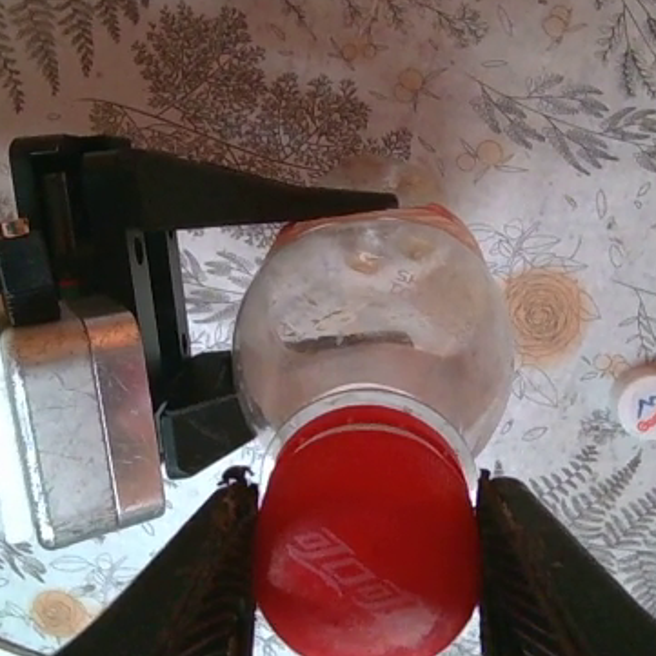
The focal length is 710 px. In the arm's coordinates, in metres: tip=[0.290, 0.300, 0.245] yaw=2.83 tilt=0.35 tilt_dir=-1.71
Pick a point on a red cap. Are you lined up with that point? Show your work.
Red cap: pixel (366, 567)
Going straight down, the gripper lands at: (366, 517)
Gap right in the image ≈ 0.000 m
Gap up in the image ≈ -0.001 m
Image right, in the arm's axes = (cos(yaw), sin(yaw)) = (cos(2.83), sin(2.83)) = (-0.952, 0.307)
Image up, in the arm's axes = (-sin(yaw), cos(yaw)) = (-0.307, -0.952)
Move = gap right × image right + gap up × image up = 0.000 × (-0.952, 0.307) + (-0.001) × (-0.307, -0.952) = (0.000, 0.001) m
Goal = tip + move = (0.290, 0.300) + (0.000, 0.001) = (0.290, 0.301) m
Distance to move = √(0.000² + 0.001²) = 0.001 m
Lined up (within 0.02 m)? 0.001 < 0.02, so yes
